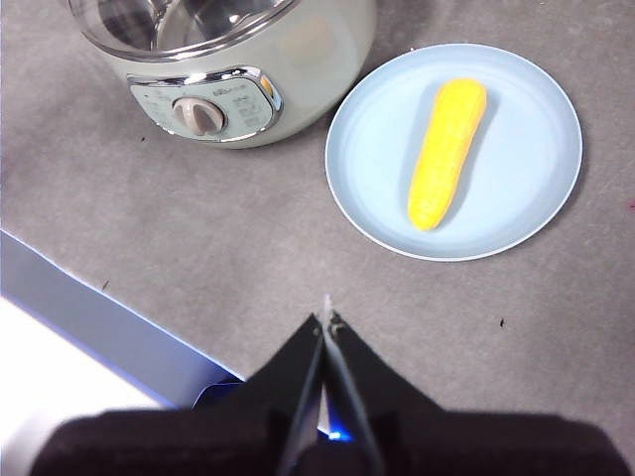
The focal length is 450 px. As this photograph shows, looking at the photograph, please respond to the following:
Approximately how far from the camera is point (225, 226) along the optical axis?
41.7 centimetres

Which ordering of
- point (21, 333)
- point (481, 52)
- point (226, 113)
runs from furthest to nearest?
1. point (21, 333)
2. point (481, 52)
3. point (226, 113)

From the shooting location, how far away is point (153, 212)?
0.441 metres

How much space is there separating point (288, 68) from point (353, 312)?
0.196m

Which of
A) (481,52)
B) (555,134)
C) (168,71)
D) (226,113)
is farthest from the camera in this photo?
(481,52)

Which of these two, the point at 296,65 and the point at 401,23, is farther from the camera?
the point at 401,23

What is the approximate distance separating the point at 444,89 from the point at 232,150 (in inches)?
8.21

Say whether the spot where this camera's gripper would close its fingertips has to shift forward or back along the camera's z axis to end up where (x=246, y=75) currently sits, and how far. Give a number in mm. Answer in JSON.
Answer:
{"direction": "forward", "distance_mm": 183}

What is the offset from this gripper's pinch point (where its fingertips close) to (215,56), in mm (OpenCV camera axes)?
(-75, -149, 173)

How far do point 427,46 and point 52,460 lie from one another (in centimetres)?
45.7

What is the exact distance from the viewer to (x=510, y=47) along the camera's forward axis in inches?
16.31

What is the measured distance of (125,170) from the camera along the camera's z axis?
1.536ft

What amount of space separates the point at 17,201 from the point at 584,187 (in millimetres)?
554

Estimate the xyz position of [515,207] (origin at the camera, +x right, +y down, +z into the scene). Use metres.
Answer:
(0.151, -0.023, 0.357)

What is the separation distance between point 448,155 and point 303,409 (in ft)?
0.976

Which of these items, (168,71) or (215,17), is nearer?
(168,71)

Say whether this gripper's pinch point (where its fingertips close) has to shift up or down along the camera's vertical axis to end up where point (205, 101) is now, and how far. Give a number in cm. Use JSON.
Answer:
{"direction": "up", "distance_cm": 12.5}

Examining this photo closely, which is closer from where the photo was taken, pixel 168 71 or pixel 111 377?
pixel 168 71

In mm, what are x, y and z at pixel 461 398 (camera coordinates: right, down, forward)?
(98, 116, 322)

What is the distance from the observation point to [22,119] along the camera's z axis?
1.741 feet

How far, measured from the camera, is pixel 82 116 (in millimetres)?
510

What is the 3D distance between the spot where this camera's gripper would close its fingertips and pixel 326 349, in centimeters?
2.3

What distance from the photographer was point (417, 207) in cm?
34.8

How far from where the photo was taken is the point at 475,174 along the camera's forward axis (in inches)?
14.74

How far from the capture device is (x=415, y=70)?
0.411 m

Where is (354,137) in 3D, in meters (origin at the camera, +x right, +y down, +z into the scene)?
(0.027, -0.091, 0.408)

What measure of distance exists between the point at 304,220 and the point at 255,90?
12.3cm
